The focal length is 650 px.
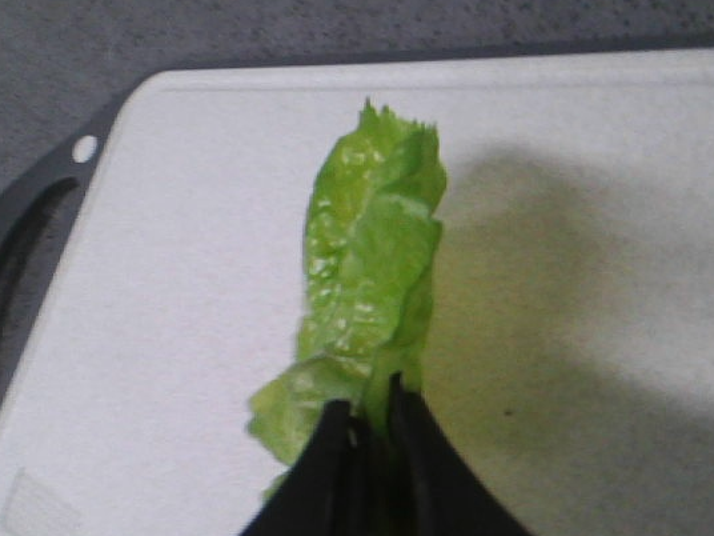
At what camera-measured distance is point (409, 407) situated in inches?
4.18

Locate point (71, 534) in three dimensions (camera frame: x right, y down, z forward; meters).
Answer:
(-0.106, 0.099, 0.247)

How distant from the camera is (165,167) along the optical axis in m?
0.290

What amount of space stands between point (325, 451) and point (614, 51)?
0.511 feet

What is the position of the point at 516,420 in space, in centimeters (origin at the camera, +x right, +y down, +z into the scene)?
(4.0, 3.9, 16.6)

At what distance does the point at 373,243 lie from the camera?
130 millimetres

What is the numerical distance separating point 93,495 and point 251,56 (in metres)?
0.190

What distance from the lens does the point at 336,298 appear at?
138mm

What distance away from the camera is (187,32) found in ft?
1.070

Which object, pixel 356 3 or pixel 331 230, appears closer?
pixel 331 230

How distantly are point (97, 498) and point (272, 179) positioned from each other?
13.5cm

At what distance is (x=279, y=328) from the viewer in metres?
0.225

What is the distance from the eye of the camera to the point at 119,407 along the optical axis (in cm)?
25.5

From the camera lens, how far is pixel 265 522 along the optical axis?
7.6 cm

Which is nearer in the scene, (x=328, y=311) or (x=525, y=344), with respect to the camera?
(x=328, y=311)

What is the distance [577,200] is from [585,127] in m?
0.023

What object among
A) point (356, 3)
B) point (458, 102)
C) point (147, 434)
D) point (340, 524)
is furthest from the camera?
point (356, 3)

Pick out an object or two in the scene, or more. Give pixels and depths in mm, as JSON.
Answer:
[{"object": "board", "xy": [609, 299], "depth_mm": 165}]
